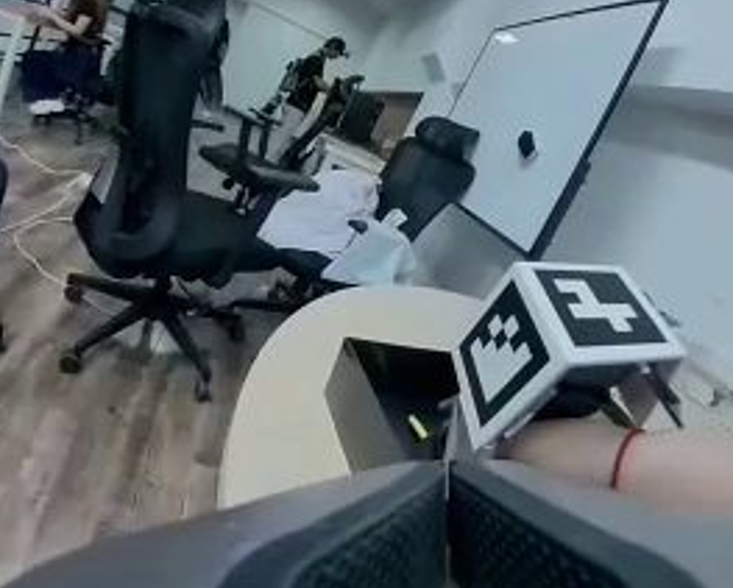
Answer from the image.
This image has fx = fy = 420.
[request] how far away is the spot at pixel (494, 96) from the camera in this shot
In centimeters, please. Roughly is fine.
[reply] About 161 centimeters.
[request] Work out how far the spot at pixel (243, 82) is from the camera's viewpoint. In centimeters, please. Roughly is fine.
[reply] About 449 centimeters.
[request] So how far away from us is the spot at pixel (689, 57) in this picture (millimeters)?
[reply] About 855 millimeters.
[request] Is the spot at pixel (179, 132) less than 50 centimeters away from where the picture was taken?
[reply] No.
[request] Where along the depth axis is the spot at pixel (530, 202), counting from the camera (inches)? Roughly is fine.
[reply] About 47 inches.
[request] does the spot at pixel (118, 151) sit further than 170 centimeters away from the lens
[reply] No.
